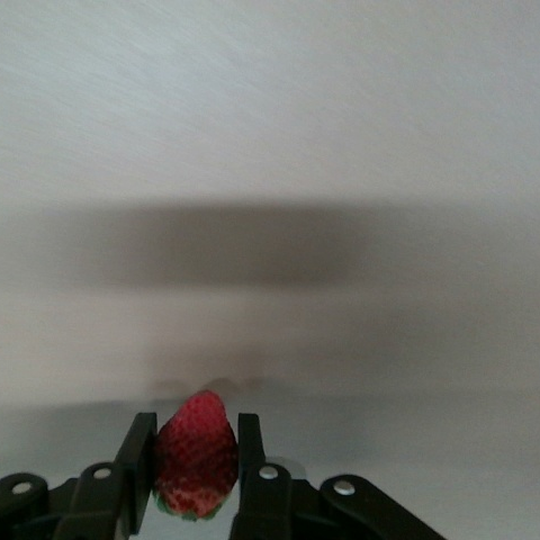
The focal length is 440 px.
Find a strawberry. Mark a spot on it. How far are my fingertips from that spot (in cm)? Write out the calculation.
Where the fingertips would meet: pixel (195, 439), depth ~ 16.4 cm
Strawberry: pixel (195, 444), depth ~ 13.7 cm
Forward = object depth - fingertip depth = 13.7 - 16.4 = -2.7 cm
Right of the fingertips ~ 0.2 cm
Down from the fingertips ~ -0.9 cm
Total distance = sqrt(forward**2 + right**2 + down**2) = sqrt((-2.7)**2 + 0.2**2 + (-0.9)**2) = 2.9 cm
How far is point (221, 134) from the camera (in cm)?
14.0
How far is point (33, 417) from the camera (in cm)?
16.7
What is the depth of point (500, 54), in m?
0.134
